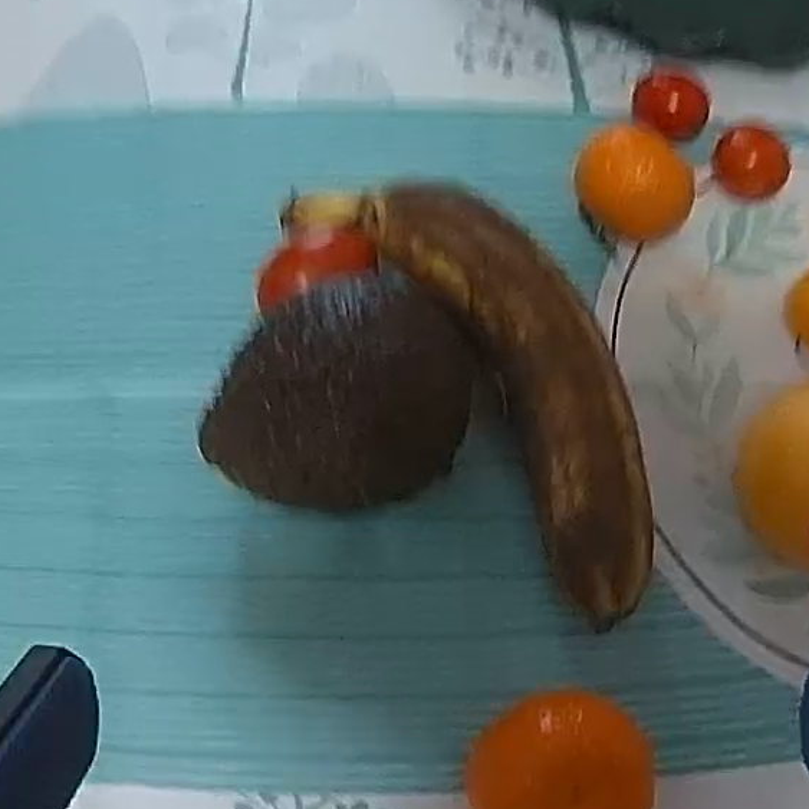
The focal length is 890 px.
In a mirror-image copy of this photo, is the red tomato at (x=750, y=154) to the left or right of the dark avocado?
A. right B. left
B
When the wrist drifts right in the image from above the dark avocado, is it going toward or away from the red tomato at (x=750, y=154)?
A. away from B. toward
B
